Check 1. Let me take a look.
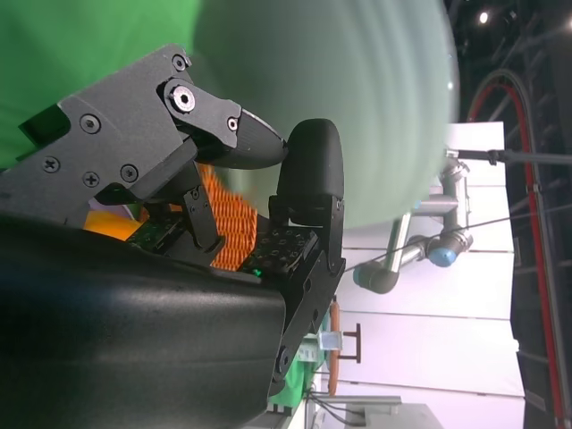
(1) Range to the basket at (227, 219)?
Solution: 510 millimeters
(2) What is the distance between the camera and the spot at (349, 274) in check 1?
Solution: 2055 millimeters
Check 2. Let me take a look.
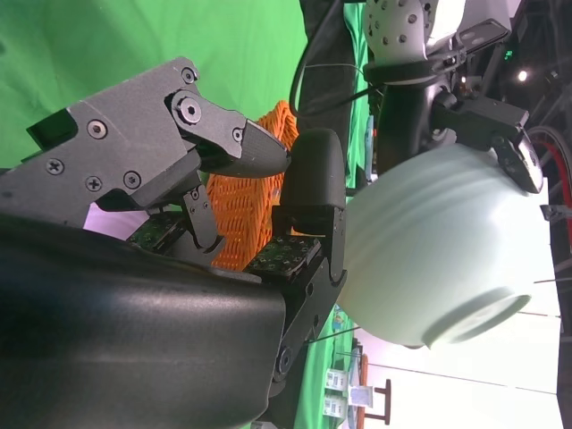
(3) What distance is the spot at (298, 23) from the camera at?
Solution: 747 millimeters
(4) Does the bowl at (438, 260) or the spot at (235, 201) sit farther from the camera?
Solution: the spot at (235, 201)
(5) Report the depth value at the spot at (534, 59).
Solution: 4584 millimeters
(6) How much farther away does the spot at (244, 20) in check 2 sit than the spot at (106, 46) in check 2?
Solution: 243 millimeters
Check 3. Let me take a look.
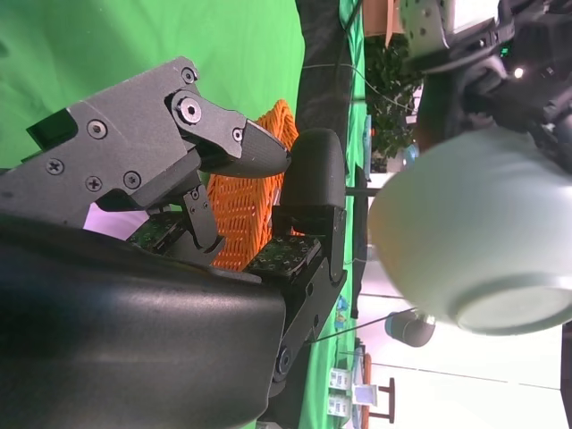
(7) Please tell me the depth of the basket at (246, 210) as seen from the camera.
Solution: 340 millimeters
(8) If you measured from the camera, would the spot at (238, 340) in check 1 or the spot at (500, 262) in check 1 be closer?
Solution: the spot at (238, 340) in check 1
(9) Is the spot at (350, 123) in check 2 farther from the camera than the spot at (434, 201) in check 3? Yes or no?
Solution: yes
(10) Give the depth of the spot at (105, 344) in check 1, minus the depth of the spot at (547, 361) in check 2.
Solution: -1627 millimeters
